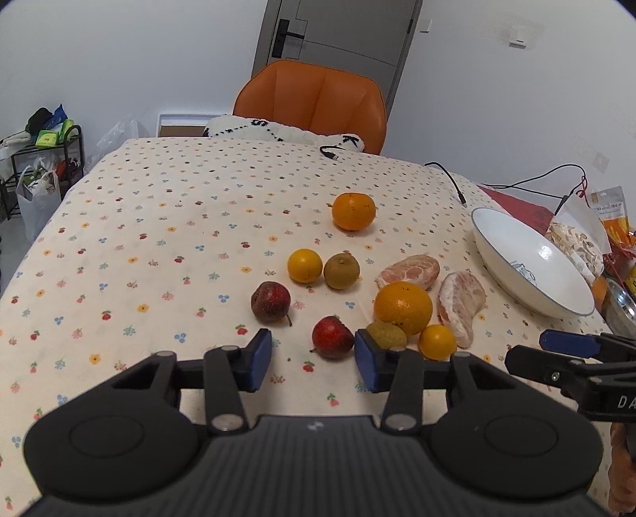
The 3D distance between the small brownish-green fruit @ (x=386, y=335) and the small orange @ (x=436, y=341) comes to 4 centimeters.
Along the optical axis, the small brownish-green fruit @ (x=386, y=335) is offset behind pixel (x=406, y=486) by 13 centimeters.
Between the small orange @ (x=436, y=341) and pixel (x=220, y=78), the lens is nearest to the small orange @ (x=436, y=341).
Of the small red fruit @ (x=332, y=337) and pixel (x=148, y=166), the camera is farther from pixel (x=148, y=166).
